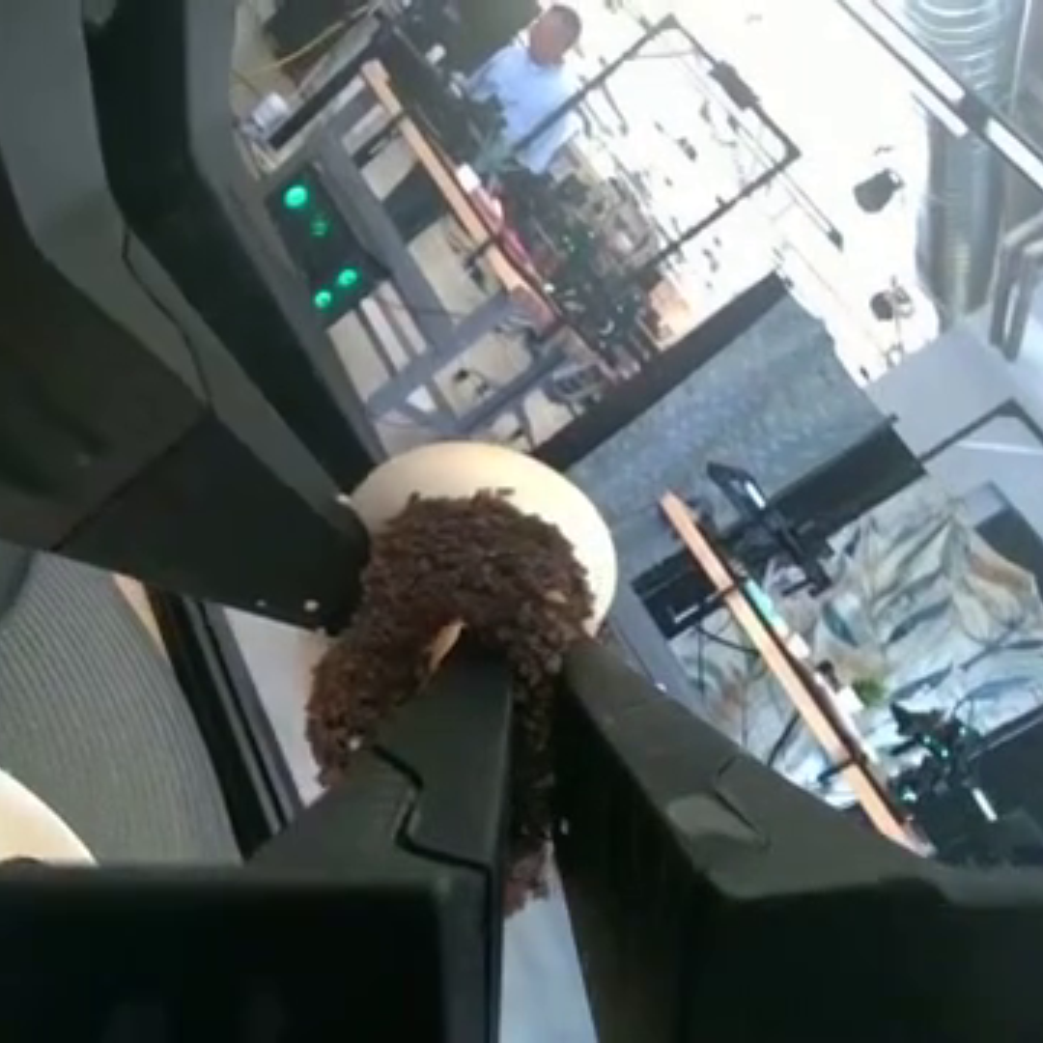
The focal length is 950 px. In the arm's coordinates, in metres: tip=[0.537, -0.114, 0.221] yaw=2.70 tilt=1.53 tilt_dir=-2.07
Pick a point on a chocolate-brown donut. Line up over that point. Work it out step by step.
Chocolate-brown donut: at (459, 615)
Where the gripper would land: (512, 681)
Error right in the picture ≈ -0.010 m
Error up in the picture ≈ 0.001 m
Picture right, in the arm's axes = (cos(yaw), sin(yaw)) = (cos(2.70), sin(2.70)) = (-0.904, 0.427)
Picture up, in the arm's axes = (-sin(yaw), cos(yaw)) = (-0.427, -0.904)
Move = error right × picture right + error up × picture up = -0.010 × (-0.904, 0.427) + 0.001 × (-0.427, -0.904) = (0.009, -0.005) m
Target = tip + move = (0.537, -0.114) + (0.009, -0.005) = (0.546, -0.119) m
Length of the move = √(0.009² + (-0.005)²) = 0.010 m
Lined up to begin with (within 0.02 m)? 0.010 < 0.02, so yes
